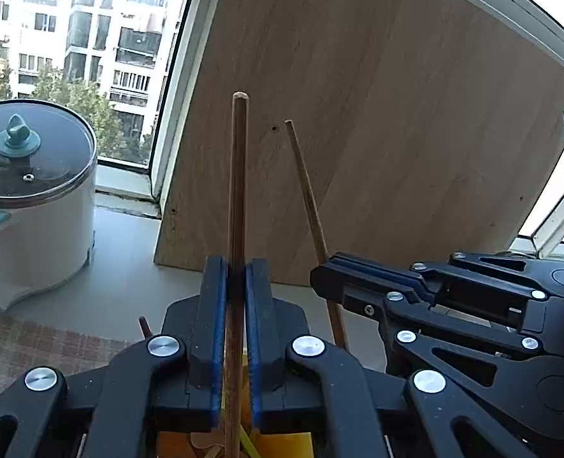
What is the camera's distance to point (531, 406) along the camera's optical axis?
95mm

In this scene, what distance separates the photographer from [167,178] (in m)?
0.448

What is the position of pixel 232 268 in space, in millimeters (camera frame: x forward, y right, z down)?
(120, -15, 12)

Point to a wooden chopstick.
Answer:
(235, 214)

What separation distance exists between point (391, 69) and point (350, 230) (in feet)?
0.677

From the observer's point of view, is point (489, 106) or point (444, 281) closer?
point (444, 281)

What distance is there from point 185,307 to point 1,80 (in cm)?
51.7

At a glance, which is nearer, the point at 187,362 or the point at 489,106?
the point at 187,362

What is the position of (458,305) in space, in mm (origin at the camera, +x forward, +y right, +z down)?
(177, 87, 40)

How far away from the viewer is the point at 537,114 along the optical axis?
0.450m

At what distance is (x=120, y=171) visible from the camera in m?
0.531

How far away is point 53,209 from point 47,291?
12.8cm

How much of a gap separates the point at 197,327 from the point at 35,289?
0.360 m

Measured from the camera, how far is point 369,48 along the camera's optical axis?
36.0 centimetres

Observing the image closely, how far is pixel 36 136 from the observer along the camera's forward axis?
1.069 ft

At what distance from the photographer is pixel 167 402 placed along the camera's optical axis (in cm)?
7.1

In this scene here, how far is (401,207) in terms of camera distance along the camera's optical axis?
0.491m

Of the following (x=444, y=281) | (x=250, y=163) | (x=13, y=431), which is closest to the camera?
(x=13, y=431)
